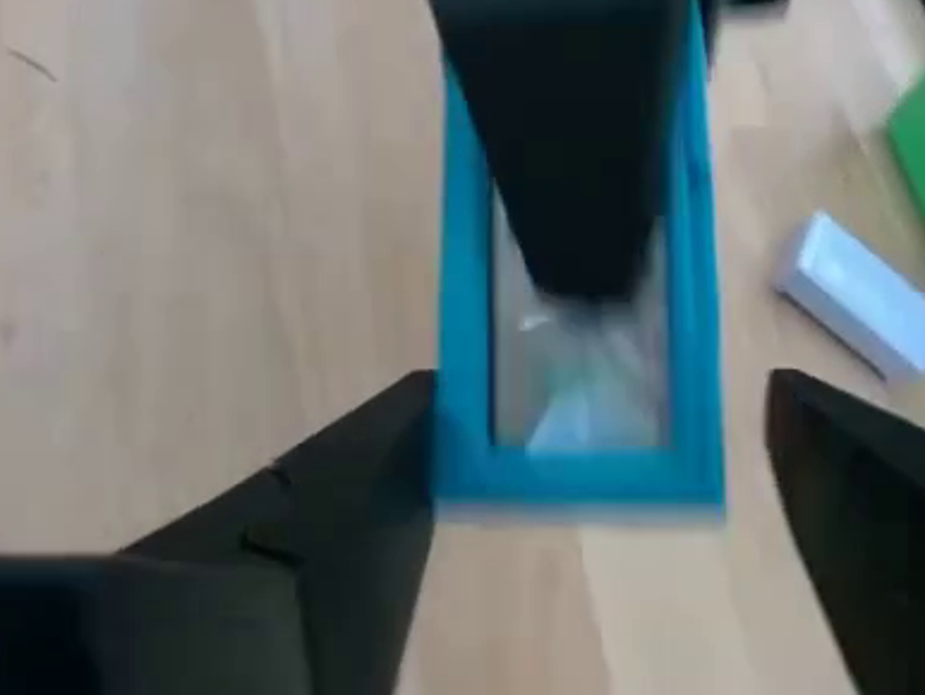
### Which side of the white block near x=837, y=279 do I put my fingers on to slide it farther from the gripper, right or left, in the camera view?
left

### Someone directly in front of the camera, looking back at it, wants to face the white block near x=837, y=279. Should they turn left or right?
left

